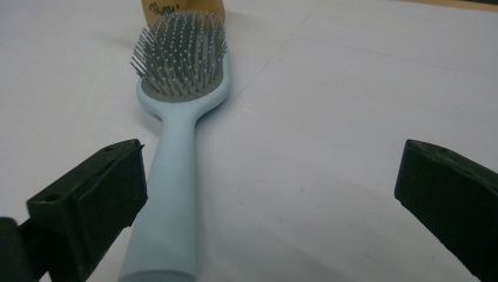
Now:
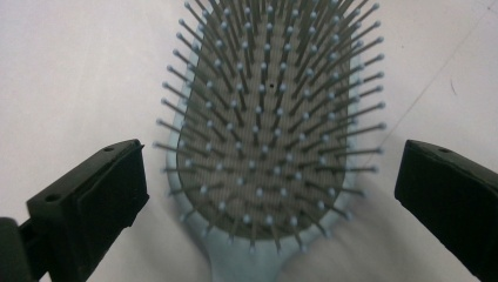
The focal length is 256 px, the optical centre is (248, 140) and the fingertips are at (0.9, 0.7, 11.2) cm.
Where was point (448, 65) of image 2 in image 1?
[278, 53]
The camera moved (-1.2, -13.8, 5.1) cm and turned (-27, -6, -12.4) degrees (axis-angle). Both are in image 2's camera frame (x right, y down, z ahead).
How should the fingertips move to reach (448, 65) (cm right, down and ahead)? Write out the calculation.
Match in image 1: (278, 53)
Lens distortion: small
Without the rotation = (278, 53) rotated by (27, 6, 12.4) degrees = (363, -110)
Parallax in y = -110 - 65 = -175 px
Pixels from centre = -110 - 140 = -250 px
Depth = (focal length * move down - pixels from centre * move ahead) / parallax = (256 * (-13.8) - (-250) * 5.1) / (-175) = (-3532.8 - (-1275)) / (-175) = -2257.8 / (-175) = 12.9 cm
Right of the camera = (x - centre x) * depth / focal length = (448 - 248) * 12.9 / 256 = 10.1 cm
Down from the camera = (y - centre y) * depth / focal length = (65 - 140) * 12.9 / 256 = -3.8 cm
From the fingertips = (right, down, depth) - fingertips = (10.1, -3.8, 12.9) - (0.9, 0.7, 11.2) = (9.2, -4.5, 1.7) cm
Between the fingers? no
